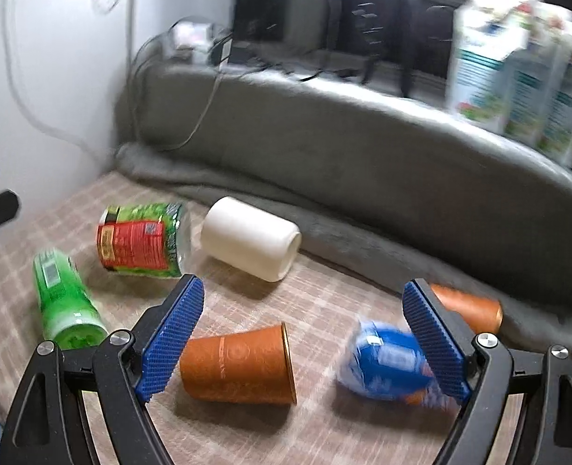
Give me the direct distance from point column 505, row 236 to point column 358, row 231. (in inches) about 7.3 in
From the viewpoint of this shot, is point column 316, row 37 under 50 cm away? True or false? false
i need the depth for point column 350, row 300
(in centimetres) about 32.3 cm
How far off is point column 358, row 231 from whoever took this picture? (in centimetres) about 34.3 cm
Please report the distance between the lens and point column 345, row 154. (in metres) about 0.329 m
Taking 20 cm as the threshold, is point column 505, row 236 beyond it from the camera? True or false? true
